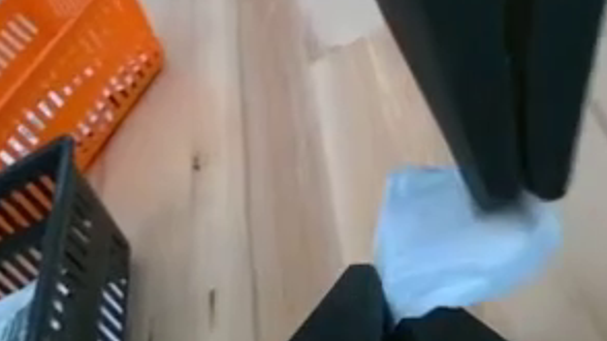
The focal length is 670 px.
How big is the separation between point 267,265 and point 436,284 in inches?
5.53

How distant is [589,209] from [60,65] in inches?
9.32

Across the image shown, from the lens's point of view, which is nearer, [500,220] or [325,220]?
[500,220]

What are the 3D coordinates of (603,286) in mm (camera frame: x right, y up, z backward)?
(76, -29, -167)

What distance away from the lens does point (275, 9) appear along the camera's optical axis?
0.344 meters

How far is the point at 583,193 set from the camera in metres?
0.187

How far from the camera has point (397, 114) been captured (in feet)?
0.808

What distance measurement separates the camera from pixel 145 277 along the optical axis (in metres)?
0.261

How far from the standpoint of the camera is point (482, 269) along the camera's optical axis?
0.325ft

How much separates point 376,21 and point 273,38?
5.8 centimetres

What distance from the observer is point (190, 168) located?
0.293m

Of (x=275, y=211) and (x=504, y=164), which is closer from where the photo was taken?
(x=504, y=164)

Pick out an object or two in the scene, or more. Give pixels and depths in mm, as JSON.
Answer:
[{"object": "packet", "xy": [424, 280], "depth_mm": 97}]

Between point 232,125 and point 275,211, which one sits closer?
point 275,211

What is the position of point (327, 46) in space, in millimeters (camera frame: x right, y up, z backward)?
(11, 55, -299)

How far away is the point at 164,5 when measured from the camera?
16.53 inches

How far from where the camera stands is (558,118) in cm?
8.9

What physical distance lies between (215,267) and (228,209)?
0.088 ft
